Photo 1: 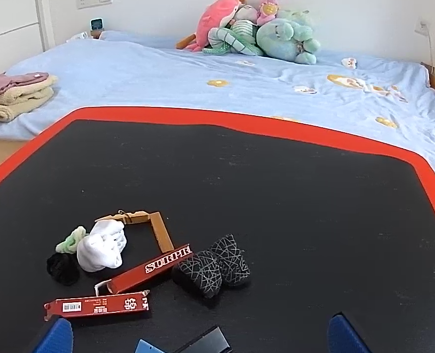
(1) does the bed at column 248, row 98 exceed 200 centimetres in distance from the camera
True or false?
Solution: false
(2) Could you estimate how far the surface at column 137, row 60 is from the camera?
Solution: 119.4 centimetres
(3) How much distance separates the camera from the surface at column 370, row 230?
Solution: 31.7 centimetres
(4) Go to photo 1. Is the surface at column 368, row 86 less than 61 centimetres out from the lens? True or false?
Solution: false
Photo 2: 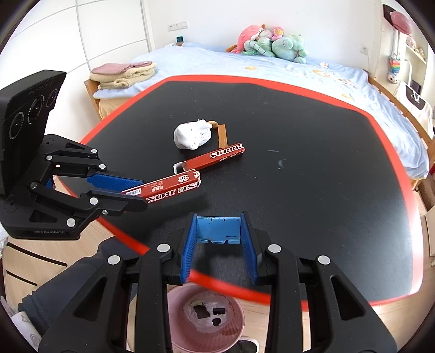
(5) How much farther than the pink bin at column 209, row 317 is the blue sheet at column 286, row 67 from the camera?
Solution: 39.0 centimetres
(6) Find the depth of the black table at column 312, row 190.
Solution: 17.9 centimetres
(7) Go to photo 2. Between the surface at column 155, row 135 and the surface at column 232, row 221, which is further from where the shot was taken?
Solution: the surface at column 155, row 135
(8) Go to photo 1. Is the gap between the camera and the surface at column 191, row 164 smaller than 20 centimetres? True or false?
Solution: false
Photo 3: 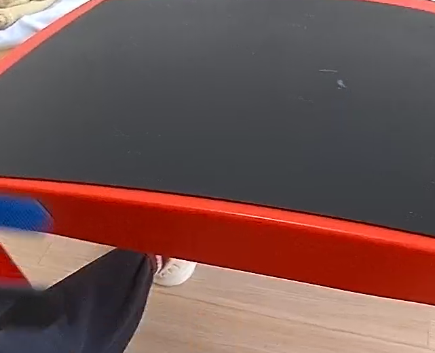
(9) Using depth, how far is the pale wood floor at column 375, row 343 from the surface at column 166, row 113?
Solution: 54.3 centimetres
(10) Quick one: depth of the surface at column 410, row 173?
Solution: 23.5 centimetres
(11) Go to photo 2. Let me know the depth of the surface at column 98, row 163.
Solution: 13.2 centimetres
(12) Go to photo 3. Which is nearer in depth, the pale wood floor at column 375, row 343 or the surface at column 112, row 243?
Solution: the surface at column 112, row 243
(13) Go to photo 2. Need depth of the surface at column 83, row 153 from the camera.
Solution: 13.0 centimetres
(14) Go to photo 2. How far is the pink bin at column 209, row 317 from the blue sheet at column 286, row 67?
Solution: 126.8 centimetres
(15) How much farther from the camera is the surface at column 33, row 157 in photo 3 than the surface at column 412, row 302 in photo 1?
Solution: 5.8 centimetres
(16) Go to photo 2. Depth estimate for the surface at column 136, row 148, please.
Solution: 25.4 centimetres
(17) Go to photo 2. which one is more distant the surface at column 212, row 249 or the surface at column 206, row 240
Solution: the surface at column 212, row 249
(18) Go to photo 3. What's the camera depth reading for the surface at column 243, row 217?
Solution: 22.0 centimetres
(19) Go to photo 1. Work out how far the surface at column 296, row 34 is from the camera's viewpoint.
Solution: 119.9 centimetres
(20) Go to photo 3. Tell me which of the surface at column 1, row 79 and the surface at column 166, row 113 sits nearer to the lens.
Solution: the surface at column 166, row 113
